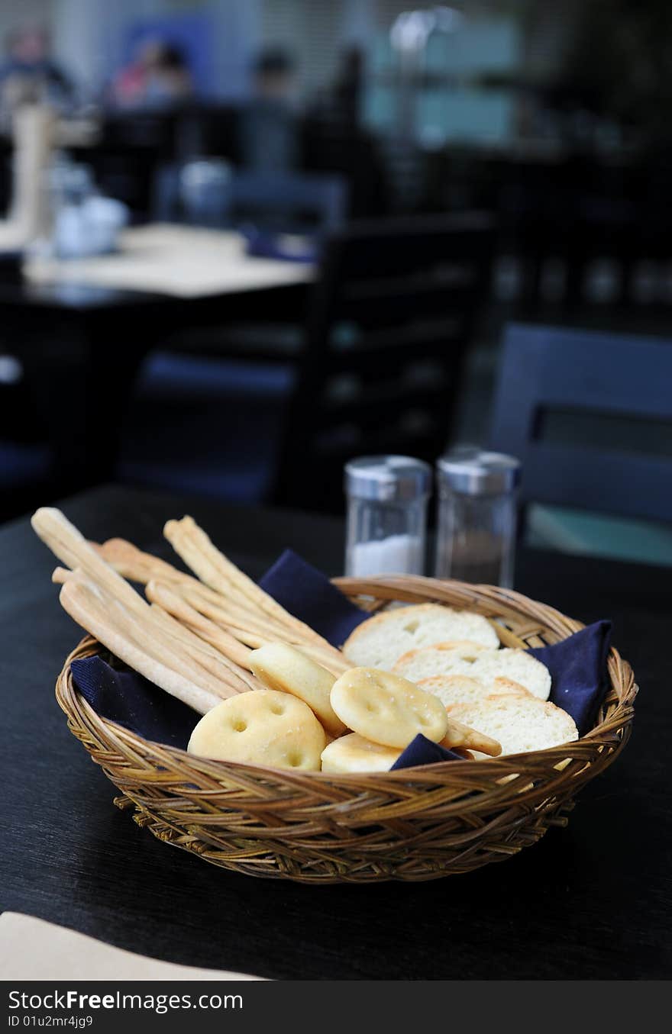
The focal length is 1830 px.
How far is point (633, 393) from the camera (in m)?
1.396
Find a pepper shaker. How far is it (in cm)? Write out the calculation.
Pixel: (476, 516)
Edge pixels: (476, 582), (477, 449)
Size in pixels = sqrt((477 - 476)**2 + (582 - 449)**2) = 133 px
Actual size ~ 7.8 cm
Distance from the camera = focal length * actual size / size in pixels = 1830 * 7.8 / 133 = 107.3 cm
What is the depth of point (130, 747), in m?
0.721
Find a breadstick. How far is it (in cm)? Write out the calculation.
Pixel: (214, 603)
Edge pixels: (93, 547), (346, 669)
Size in pixels = sqrt((346 - 93)**2 + (669 - 547)**2) = 281 px
Actual size ~ 13.2 cm
Distance from the camera = focal length * actual size / size in pixels = 1830 * 13.2 / 281 = 86.0 cm
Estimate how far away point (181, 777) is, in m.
0.703
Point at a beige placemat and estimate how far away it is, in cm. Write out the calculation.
Pixel: (173, 265)
Edge pixels: (26, 262), (314, 267)
Size in pixels = sqrt((314 - 26)**2 + (267 - 262)**2) = 288 px
Actual size ~ 35.1 cm
Distance from the camera = focal length * actual size / size in pixels = 1830 * 35.1 / 288 = 223.0 cm
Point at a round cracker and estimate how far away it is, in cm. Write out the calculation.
Pixel: (261, 731)
Edge pixels: (195, 728), (325, 736)
Size in pixels = sqrt((325 - 195)**2 + (736 - 728)**2) = 130 px
Actual size ~ 5.2 cm
Distance from the camera = focal length * actual size / size in pixels = 1830 * 5.2 / 130 = 73.2 cm
